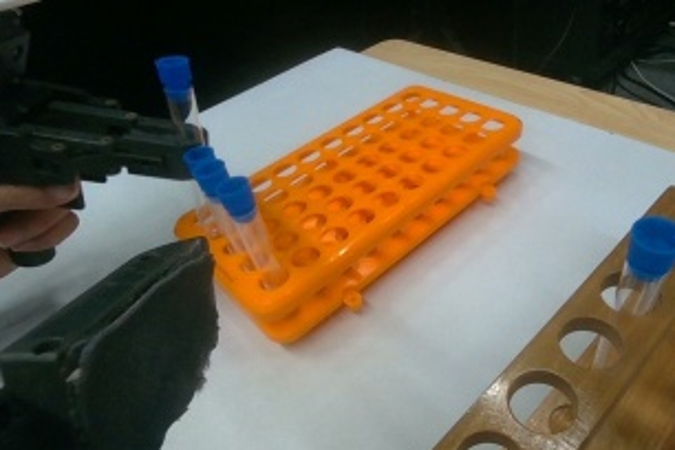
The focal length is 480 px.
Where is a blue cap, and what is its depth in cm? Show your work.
Position in the image: (658, 234)
Edge pixels: (651, 280), (661, 216)
Span in the image = sqrt((661 - 651)^2 + (280 - 216)^2) = 65 px
Physical span: about 2.1 cm
Distance from the camera = focal length * physical span / span in the image = 480 * 2.1 / 65 = 15.5 cm
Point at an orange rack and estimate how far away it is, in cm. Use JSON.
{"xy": [362, 190], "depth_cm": 33.6}
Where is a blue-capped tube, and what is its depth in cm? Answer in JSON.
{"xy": [248, 234], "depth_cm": 24.4}
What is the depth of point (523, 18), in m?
1.52
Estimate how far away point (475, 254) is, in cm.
33.4
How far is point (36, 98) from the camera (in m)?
0.27
